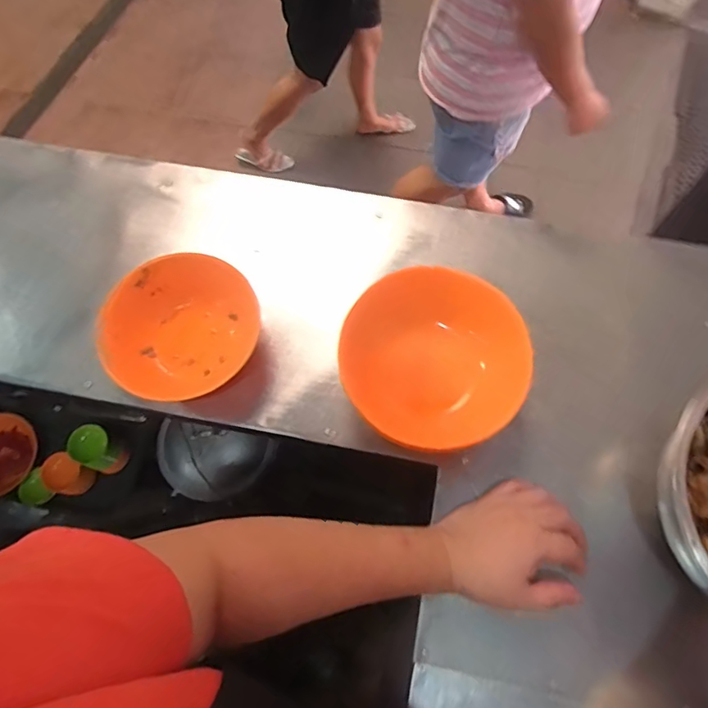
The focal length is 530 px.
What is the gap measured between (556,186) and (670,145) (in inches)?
23.22

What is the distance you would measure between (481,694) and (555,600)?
0.342ft

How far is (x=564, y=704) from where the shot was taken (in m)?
0.443

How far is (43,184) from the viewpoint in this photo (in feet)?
2.161

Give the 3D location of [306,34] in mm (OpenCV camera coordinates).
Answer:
(-150, -997, 1651)

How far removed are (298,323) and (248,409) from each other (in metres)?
0.107

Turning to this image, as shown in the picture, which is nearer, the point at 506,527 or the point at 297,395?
the point at 506,527

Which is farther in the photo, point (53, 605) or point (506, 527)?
point (506, 527)

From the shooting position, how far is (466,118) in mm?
1339

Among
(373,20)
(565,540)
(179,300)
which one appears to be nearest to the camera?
(565,540)

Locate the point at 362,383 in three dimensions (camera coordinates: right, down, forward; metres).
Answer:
(0.008, 0.028, 0.487)

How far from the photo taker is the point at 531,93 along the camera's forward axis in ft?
4.232

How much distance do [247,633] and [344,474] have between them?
0.849 metres

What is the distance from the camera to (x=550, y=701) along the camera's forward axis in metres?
0.445

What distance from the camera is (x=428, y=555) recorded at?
428 mm

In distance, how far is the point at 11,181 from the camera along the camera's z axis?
657 millimetres

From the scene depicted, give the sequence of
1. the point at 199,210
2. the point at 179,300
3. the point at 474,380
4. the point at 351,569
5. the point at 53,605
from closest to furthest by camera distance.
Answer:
the point at 53,605 → the point at 351,569 → the point at 474,380 → the point at 179,300 → the point at 199,210

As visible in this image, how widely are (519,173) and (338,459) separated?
1708mm

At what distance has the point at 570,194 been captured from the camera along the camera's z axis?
2.378 m

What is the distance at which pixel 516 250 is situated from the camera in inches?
23.58

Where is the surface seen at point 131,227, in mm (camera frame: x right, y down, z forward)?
(-266, -151, 632)

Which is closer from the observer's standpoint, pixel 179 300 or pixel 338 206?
pixel 179 300

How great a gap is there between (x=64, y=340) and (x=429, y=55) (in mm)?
1115
